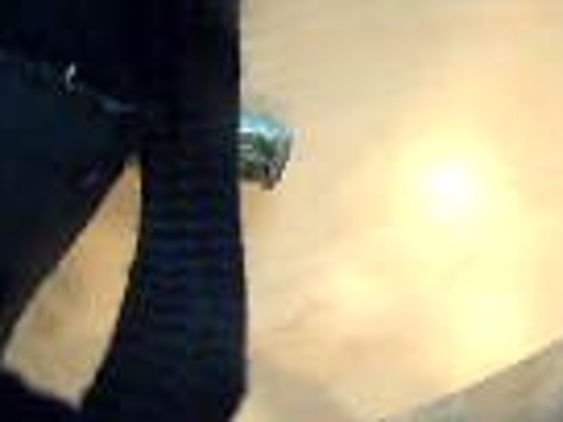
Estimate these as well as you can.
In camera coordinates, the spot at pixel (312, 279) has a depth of 11.2 centimeters.
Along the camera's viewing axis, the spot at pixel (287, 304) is 11.5 centimeters out.
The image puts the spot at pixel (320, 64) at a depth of 9.5 centimeters.
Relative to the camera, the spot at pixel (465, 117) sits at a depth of 9.5 centimeters.
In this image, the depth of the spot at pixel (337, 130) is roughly 10.0 centimeters.
